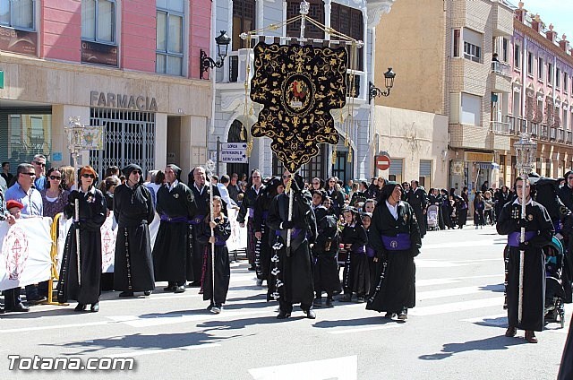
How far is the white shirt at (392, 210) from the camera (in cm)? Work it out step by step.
Edge pixels: (397, 203), (397, 219)
Real span ~ 21.3 cm
Span in pixels = 219 - 203 = 16 px
Focal length ~ 850 px
Depth = focal length * real span / span in pixels = 850 * 21.3 / 16 = 1131.6 cm
